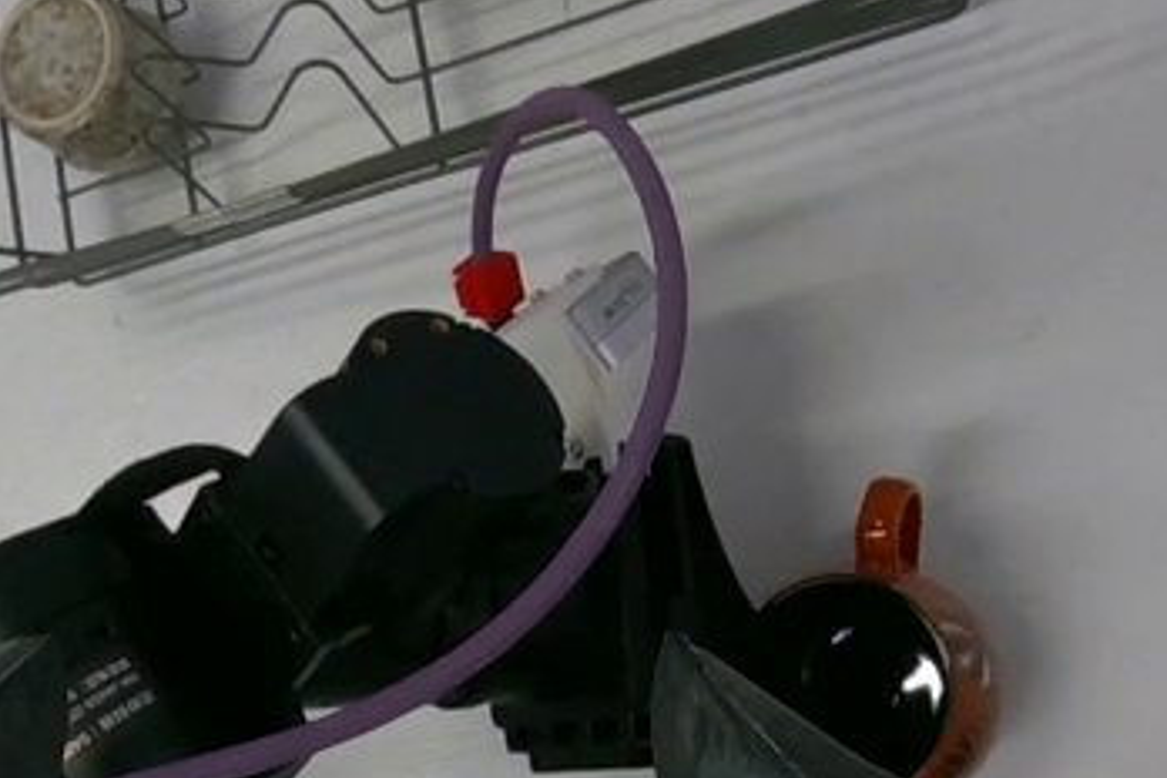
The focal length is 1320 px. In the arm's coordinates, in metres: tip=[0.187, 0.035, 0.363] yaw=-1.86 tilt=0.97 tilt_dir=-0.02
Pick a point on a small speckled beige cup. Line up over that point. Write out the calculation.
Small speckled beige cup: pixel (85, 68)
Spot straight below the gripper: (748, 606)
Error right in the picture ~ -0.246 m
Error up in the picture ~ 0.214 m
Picture right, in the arm's axes = (cos(yaw), sin(yaw)) = (cos(-1.86), sin(-1.86)) = (-0.285, -0.958)
Picture up, in the arm's axes = (-sin(yaw), cos(yaw)) = (0.958, -0.285)
Move = error right * picture right + error up * picture up = -0.246 * (-0.285, -0.958) + 0.214 * (0.958, -0.285) = (0.275, 0.175) m
New position = tip + move = (0.187, 0.035) + (0.275, 0.175) = (0.462, 0.210) m
Length of the move = sqrt(0.275**2 + 0.175**2) = 0.326 m
Lined up before the move (within 0.02 m)? 0.326 >= 0.02, so no
